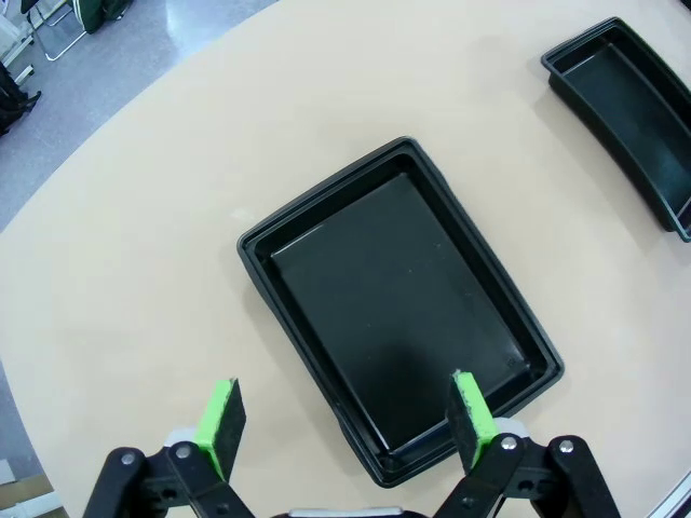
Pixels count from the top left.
(1) Find the depth of the surface at (334,487).
A: 164 mm
B: 245 mm
Solution: B
(2) Find the depth of the surface at (493,383).
A: 245 mm
B: 1061 mm
C: 117 mm
D: 510 mm
Solution: A
(3) Find the depth of the surface at (421,496).
A: 237 mm
B: 1590 mm
C: 843 mm
D: 447 mm
Solution: A
(4) Find the depth of the surface at (611,274).
A: 516 mm
B: 249 mm
Solution: B
(5) Find the depth of the surface at (216,84).
A: 313 mm
B: 687 mm
Solution: A
(6) Find the depth of the surface at (67,479).
A: 185 mm
B: 263 mm
C: 92 mm
D: 130 mm
Solution: B
